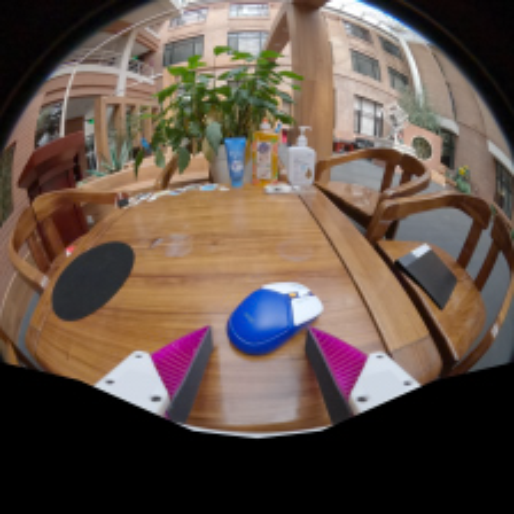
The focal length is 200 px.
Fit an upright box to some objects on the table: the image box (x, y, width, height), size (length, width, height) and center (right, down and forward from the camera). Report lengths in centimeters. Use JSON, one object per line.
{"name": "blue computer mouse", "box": [227, 282, 97, 74], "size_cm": [9.8, 5.4, 3.6], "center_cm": [1.8, 6.2, 19.6]}

